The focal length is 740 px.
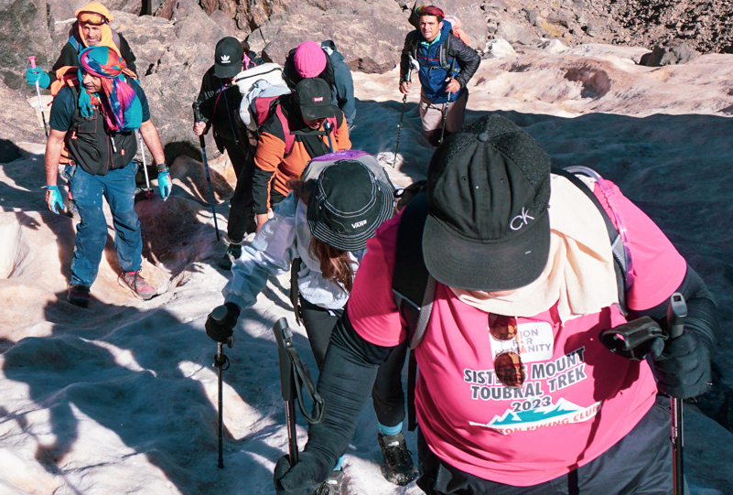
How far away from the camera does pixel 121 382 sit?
15.5 feet

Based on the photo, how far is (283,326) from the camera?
8.82 ft

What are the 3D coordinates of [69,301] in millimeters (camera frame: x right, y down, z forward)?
(-2464, 435, 6323)

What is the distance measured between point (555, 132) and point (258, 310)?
20.3 ft

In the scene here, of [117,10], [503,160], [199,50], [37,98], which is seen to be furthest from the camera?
[117,10]

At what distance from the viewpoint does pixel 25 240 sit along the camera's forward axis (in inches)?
269

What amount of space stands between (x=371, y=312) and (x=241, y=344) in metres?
3.24

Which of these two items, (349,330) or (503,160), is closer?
(503,160)

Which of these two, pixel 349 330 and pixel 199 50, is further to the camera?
pixel 199 50

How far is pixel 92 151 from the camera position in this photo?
5.60 meters

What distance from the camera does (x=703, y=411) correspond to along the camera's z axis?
436cm

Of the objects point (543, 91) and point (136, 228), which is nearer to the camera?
point (136, 228)

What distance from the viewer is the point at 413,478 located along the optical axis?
3692 millimetres

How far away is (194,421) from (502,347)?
2841 millimetres

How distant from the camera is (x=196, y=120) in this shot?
23.9 ft

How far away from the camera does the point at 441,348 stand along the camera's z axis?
2072mm

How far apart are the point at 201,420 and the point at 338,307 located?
4.64 ft

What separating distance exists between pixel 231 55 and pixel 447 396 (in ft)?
16.5

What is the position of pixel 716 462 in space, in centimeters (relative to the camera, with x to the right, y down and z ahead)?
(165, 101, 355)

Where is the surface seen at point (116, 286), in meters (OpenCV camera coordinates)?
(-2.20, 0.33, 6.71)

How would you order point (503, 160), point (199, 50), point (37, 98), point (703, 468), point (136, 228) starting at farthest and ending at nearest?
1. point (199, 50)
2. point (37, 98)
3. point (136, 228)
4. point (703, 468)
5. point (503, 160)

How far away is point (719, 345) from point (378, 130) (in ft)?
21.1

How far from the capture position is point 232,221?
660cm
